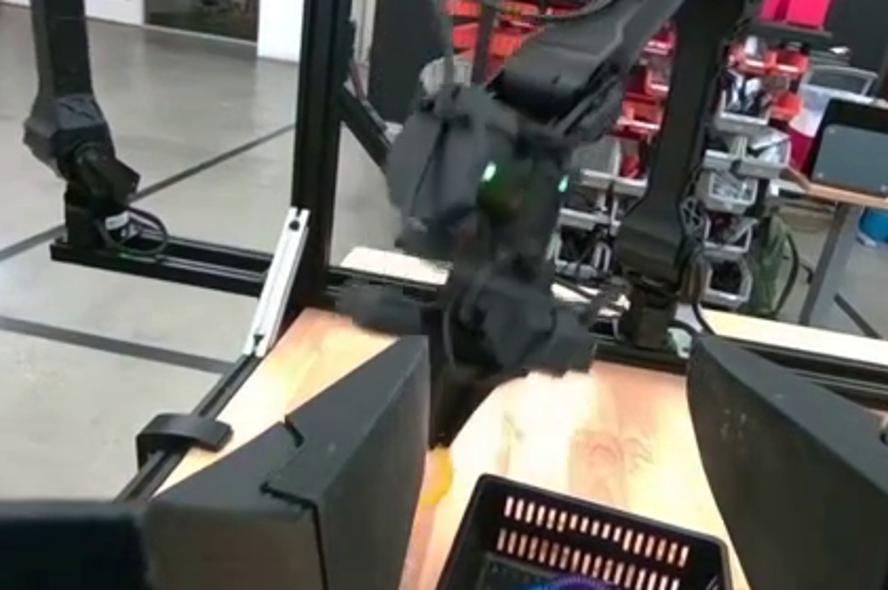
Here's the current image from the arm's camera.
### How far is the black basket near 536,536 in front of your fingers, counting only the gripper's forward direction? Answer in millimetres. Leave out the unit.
249

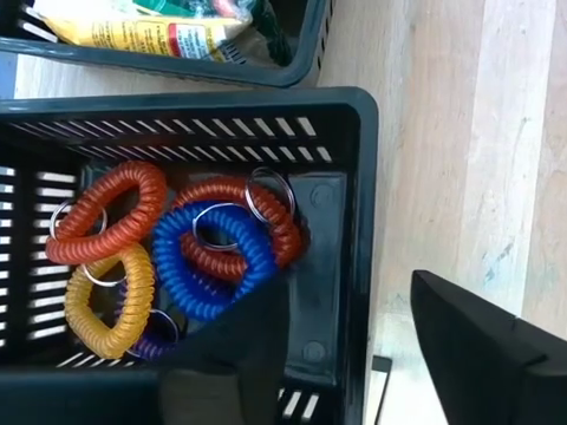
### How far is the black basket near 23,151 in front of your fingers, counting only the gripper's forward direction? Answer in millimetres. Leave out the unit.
97

